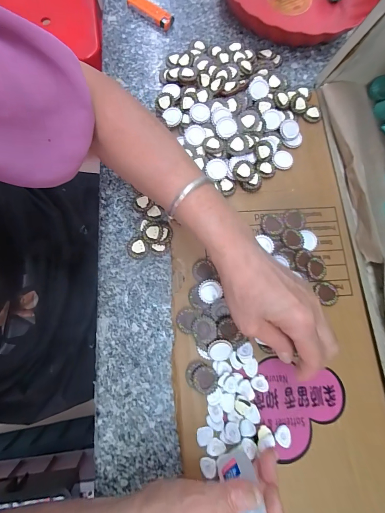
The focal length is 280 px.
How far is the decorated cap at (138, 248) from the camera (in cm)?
35.5
